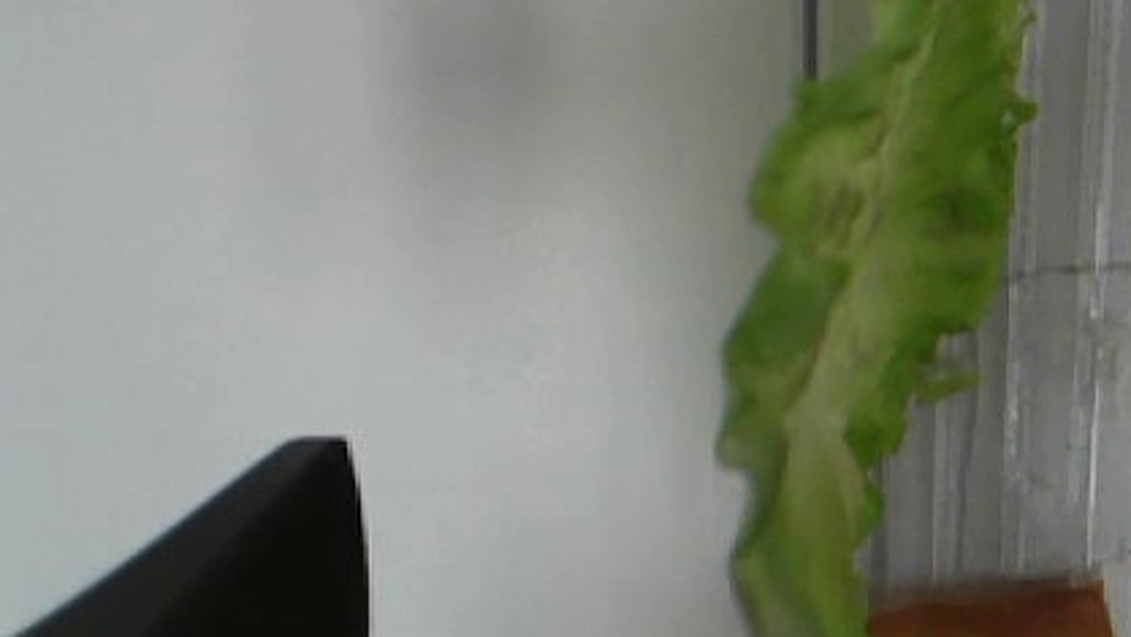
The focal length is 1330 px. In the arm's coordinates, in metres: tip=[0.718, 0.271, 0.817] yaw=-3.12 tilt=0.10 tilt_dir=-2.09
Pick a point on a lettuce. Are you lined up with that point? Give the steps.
Lettuce: at (882, 288)
Going straight down, the gripper lands at: (714, 222)
Gap right in the picture ≈ 0.024 m
Gap up in the picture ≈ -0.005 m
Picture right, in the arm's axes = (cos(yaw), sin(yaw)) = (cos(-3.12), sin(-3.12)) = (-1.000, -0.022)
Picture up, in the arm's axes = (-sin(yaw), cos(yaw)) = (0.022, -1.000)
Move = gap right × picture right + gap up × picture up = 0.024 × (-1.000, -0.022) + (-0.005) × (0.022, -1.000) = (-0.024, 0.004) m
Target = tip + move = (0.718, 0.271) + (-0.024, 0.004) = (0.694, 0.275) m
Distance to move = √((-0.024)² + 0.004²) = 0.024 m
Lined up (within 0.02 m)? 0.024 ≥ 0.02, so no
